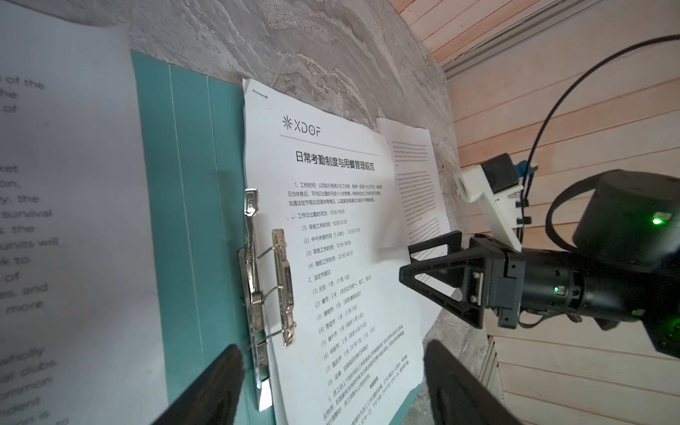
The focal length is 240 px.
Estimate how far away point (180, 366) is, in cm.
12.4
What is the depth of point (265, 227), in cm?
16.8
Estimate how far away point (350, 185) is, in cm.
25.1
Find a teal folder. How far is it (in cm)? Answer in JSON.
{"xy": [190, 105], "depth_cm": 14.4}
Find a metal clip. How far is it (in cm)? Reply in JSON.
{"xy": [249, 257], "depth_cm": 15.2}
